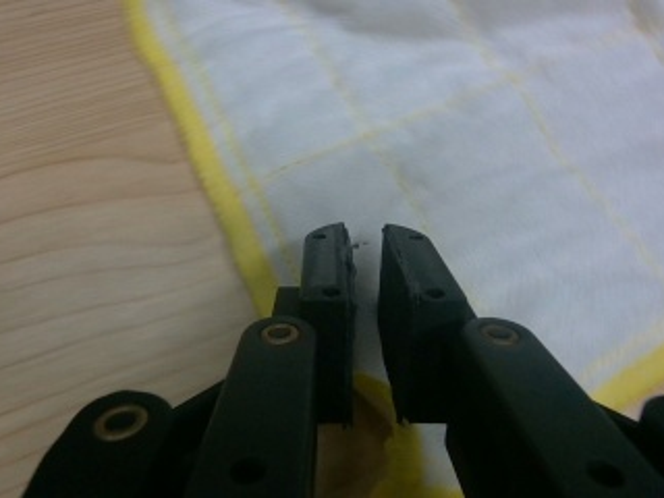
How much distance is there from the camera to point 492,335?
73 millimetres

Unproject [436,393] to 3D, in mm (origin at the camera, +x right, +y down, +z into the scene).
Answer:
(18, 25, 79)

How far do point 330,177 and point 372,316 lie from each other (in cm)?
4.6

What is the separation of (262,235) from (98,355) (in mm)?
49

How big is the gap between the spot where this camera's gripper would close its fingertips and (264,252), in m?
0.025

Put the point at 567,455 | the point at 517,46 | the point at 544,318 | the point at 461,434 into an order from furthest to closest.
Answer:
1. the point at 517,46
2. the point at 544,318
3. the point at 461,434
4. the point at 567,455

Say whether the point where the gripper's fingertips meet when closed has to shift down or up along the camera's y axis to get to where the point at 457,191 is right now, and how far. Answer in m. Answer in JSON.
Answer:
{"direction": "up", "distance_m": 0.018}

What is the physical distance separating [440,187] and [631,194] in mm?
56

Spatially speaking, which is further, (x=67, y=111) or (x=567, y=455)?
(x=67, y=111)

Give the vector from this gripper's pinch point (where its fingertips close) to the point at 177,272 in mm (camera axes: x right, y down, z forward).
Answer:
(-46, 4, 1)

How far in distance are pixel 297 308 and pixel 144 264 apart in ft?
0.174

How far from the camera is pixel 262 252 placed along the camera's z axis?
116 mm

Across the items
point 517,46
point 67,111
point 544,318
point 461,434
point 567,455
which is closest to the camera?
point 567,455

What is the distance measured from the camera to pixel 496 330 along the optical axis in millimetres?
73

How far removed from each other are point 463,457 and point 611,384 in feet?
0.157

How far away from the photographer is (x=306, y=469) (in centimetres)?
4.9

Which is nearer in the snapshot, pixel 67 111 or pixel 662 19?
pixel 67 111

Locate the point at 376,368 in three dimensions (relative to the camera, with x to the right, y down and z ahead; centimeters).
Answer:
(0.9, 2.5, 9.3)

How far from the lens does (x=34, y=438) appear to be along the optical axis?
0.097 m

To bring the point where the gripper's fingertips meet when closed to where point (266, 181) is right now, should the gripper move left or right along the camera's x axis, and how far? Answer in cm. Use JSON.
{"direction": "left", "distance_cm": 2.5}

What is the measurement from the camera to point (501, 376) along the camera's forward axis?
63 millimetres

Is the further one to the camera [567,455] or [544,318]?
[544,318]

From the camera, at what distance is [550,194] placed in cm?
12.8

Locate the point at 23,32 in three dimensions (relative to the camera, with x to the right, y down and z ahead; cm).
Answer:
(-9.6, -6.8, 13.8)

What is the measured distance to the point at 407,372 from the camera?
0.257 ft

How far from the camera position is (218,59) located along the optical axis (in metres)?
0.138

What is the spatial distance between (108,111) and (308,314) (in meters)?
0.096
